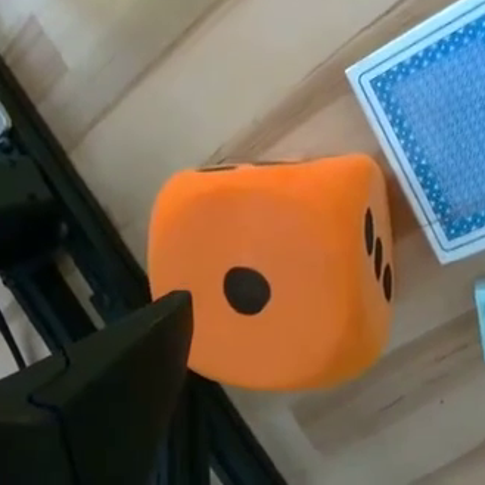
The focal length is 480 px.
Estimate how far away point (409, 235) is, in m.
0.221
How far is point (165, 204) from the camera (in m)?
0.171
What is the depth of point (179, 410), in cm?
25.0
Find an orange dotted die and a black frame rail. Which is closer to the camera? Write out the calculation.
Orange dotted die: at (269, 271), depth: about 15.8 cm
Black frame rail: at (89, 217), depth: about 26.3 cm
Comparison: 15.8 < 26.3
Closer: orange dotted die
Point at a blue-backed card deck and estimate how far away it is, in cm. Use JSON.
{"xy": [476, 117], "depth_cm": 18.5}
